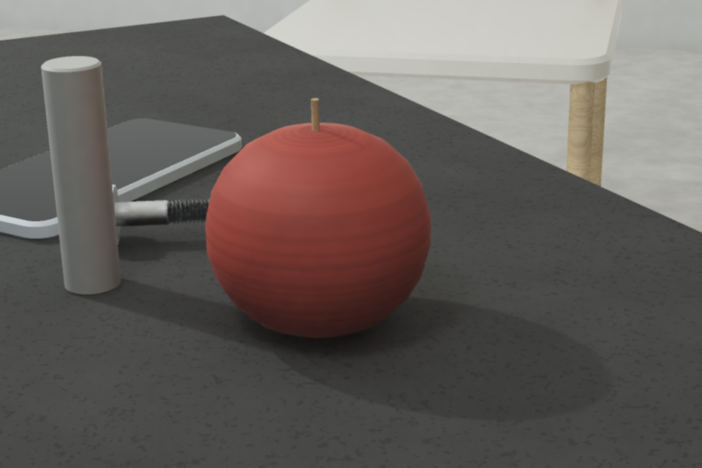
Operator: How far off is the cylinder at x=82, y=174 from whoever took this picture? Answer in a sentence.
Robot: Along the camera's viewing axis, the cylinder at x=82, y=174 is 17.3 inches out.
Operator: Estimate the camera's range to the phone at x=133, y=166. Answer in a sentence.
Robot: The depth of the phone at x=133, y=166 is 22.5 inches.
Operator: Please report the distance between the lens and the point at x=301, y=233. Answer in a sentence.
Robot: Looking through the camera, the point at x=301, y=233 is about 15.1 inches away.
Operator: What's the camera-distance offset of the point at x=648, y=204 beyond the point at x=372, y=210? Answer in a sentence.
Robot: Relative to the point at x=372, y=210, the point at x=648, y=204 is further back by 76.3 inches.
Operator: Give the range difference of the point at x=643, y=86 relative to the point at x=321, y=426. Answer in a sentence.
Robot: Along the optical axis, the point at x=643, y=86 is offset behind the point at x=321, y=426 by 108.3 inches.
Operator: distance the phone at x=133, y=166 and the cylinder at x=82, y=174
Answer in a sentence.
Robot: A string stretched from the phone at x=133, y=166 to the cylinder at x=82, y=174 would measure 5.2 inches.
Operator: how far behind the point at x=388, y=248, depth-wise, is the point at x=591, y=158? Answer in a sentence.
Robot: How much farther the point at x=591, y=158 is than the point at x=388, y=248 from the camera: 58.2 inches.
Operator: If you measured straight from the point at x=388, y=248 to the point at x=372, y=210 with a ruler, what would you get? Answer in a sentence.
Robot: The distance from the point at x=388, y=248 to the point at x=372, y=210 is 0.5 inches.
